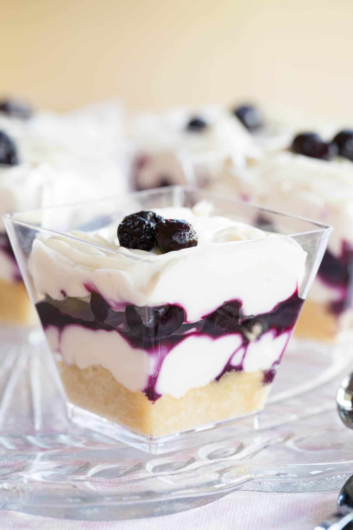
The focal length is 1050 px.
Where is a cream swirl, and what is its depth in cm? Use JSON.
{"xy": [173, 272], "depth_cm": 23.3}
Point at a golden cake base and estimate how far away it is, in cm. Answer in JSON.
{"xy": [166, 407], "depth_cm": 25.0}
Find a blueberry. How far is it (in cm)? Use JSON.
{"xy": [154, 321], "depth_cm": 23.6}
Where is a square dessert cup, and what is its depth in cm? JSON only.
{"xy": [166, 308], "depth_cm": 23.5}
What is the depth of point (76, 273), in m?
0.246
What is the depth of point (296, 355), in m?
0.336
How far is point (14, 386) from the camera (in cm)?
31.0
